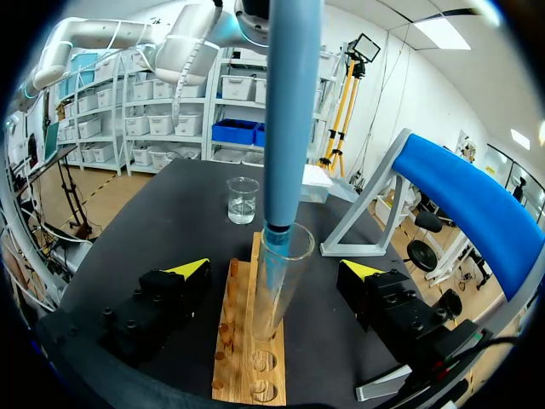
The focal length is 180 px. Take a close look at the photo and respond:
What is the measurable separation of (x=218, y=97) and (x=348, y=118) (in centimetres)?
138.4

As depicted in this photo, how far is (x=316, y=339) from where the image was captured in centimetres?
18.9

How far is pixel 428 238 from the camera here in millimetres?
1702

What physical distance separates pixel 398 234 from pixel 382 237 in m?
1.925

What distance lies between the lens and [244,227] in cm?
36.9

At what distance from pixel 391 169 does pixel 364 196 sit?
0.216 feet

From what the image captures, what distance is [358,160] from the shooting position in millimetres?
2369

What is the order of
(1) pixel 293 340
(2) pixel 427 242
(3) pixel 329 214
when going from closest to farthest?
1. (1) pixel 293 340
2. (3) pixel 329 214
3. (2) pixel 427 242

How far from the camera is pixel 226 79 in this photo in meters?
1.311

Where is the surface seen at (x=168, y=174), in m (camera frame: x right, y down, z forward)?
(-0.347, -0.080, 0.499)

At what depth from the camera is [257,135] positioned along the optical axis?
63.67 inches

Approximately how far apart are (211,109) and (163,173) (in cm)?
130.4

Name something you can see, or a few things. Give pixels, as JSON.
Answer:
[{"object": "beaker", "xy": [242, 200]}, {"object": "wooden rack", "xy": [242, 358]}, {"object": "glass test tube", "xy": [277, 282]}]

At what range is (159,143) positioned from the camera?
6.196 feet

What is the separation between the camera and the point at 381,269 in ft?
1.032

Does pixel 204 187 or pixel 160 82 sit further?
pixel 160 82

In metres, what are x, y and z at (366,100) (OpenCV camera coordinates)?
(1.208, -1.314, 1.922)

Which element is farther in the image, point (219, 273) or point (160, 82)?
point (160, 82)
